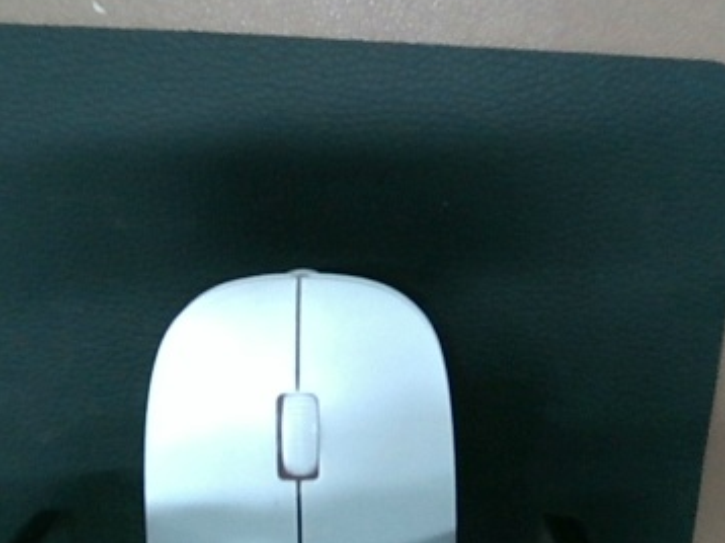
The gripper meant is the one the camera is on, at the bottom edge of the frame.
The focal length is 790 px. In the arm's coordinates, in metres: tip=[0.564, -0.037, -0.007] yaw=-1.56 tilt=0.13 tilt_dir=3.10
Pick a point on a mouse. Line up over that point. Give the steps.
Mouse: pixel (300, 444)
Where the gripper would land: (309, 532)
Error right in the image ~ 0.000 m
Error up in the image ~ 0.027 m
Image right, in the arm's axes = (cos(yaw), sin(yaw)) = (cos(-1.56), sin(-1.56)) = (0.011, -1.000)
Image up, in the arm's axes = (-sin(yaw), cos(yaw)) = (1.000, 0.011)
Move = error right * image right + error up * image up = 0.000 * (0.011, -1.000) + 0.027 * (1.000, 0.011) = (0.027, 0.000) m
Goal = tip + move = (0.564, -0.037) + (0.027, 0.000) = (0.591, -0.037) m
Distance to move = sqrt(0.027**2 + 0.000**2) = 0.027 m
Lined up before moving (within 0.02 m)? 0.027 >= 0.02, so no
